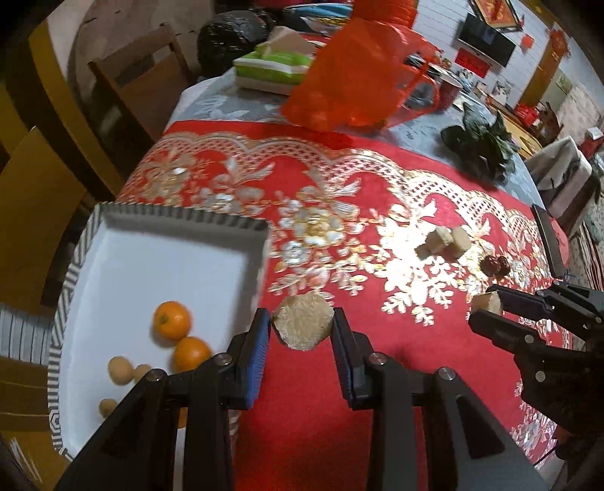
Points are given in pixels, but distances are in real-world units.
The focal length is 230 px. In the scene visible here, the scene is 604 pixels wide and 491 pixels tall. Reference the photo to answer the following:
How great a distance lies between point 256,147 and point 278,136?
0.04 m

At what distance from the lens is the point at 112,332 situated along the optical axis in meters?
0.17

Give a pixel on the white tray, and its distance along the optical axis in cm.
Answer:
(159,257), 20.8 cm

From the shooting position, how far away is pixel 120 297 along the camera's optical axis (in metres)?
0.19

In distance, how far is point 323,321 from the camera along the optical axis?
0.11 metres

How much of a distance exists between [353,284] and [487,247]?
211mm

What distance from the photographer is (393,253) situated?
0.746 ft

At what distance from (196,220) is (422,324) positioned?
0.792ft

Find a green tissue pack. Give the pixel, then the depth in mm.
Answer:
(272, 66), 302 mm

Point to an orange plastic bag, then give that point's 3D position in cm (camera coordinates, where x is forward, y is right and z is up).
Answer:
(351, 76), at (22.1, 6.4, 22.2)

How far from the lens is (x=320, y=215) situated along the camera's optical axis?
24.1 cm

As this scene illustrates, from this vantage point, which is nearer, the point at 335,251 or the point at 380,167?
the point at 335,251

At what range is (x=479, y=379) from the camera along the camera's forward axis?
0.562 ft

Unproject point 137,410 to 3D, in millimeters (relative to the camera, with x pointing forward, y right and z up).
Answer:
(48, -52, -50)

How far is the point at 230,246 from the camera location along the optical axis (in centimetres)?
21.7

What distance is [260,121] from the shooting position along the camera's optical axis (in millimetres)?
315

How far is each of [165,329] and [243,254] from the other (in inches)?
3.92

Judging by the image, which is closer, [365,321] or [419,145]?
[365,321]

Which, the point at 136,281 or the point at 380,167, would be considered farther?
the point at 380,167

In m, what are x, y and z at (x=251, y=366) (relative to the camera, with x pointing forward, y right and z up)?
(0.075, -0.017, -0.040)
